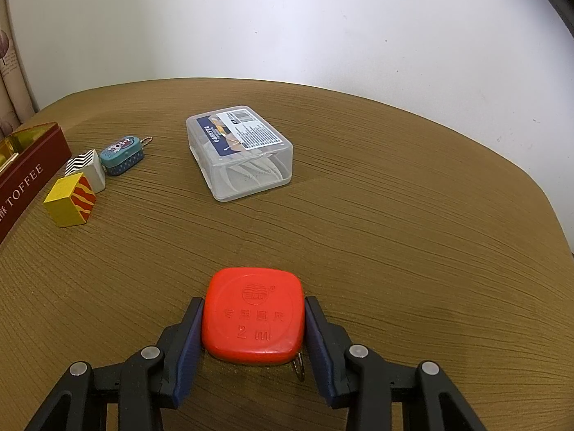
- the red square case_width: 0.045 meters
- range to the red square case: 0.109 meters
